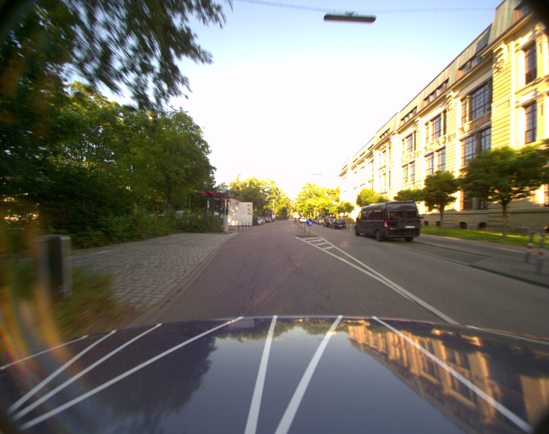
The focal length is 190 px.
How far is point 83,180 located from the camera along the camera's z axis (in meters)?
10.2

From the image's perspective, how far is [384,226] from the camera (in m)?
11.3

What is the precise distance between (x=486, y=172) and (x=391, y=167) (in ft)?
84.6

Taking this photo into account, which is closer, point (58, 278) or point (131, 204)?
point (58, 278)

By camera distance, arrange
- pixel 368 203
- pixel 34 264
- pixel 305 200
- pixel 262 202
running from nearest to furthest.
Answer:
1. pixel 34 264
2. pixel 368 203
3. pixel 262 202
4. pixel 305 200

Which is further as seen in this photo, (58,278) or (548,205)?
(548,205)

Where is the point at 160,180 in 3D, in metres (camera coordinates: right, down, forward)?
(-9.44, -3.14, 15.78)

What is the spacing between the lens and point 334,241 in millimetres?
13851

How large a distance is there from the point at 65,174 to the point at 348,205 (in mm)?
43183

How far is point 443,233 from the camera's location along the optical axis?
17.0 m

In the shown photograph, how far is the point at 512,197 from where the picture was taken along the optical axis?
11206mm

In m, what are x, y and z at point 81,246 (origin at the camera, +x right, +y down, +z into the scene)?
(-9.19, 1.27, 9.13)

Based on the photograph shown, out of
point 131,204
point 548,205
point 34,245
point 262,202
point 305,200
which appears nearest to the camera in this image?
point 34,245

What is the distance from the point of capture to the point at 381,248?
35.9ft

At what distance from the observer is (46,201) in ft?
30.9

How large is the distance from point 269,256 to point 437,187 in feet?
54.2

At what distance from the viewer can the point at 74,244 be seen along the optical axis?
8.95 m

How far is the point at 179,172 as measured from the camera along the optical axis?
1667 cm

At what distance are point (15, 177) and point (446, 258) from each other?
56.0 feet

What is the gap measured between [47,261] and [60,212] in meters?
10.1

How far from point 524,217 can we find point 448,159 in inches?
431

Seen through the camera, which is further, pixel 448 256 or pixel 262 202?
pixel 262 202

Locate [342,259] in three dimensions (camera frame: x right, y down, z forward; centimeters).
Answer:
(269, 162, 771)
